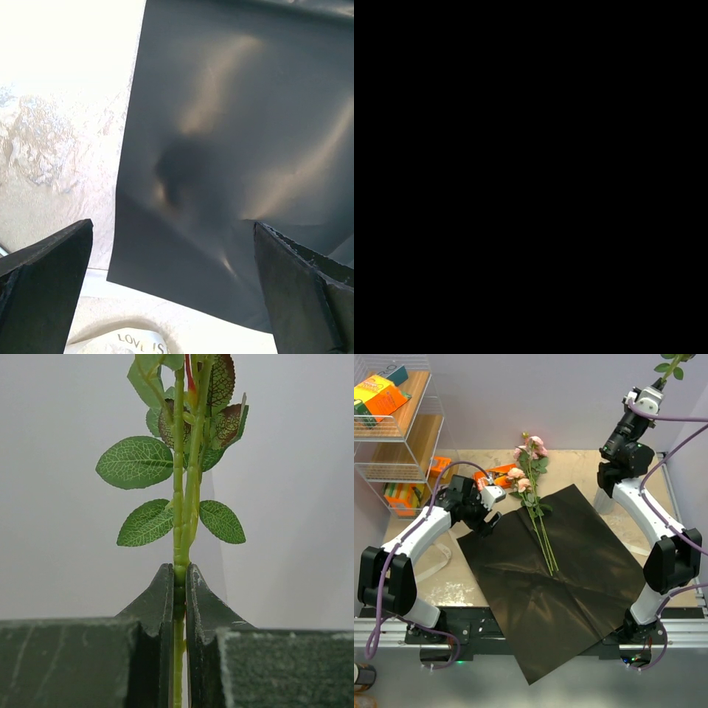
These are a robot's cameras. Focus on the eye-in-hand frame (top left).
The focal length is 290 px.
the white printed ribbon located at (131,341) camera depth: 26.6 cm
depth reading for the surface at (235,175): 23.6 cm
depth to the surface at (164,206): 24.7 cm
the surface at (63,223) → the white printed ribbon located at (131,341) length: 12.6 cm
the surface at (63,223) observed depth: 26.0 cm
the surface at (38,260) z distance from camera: 9.5 cm
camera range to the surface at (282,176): 23.2 cm
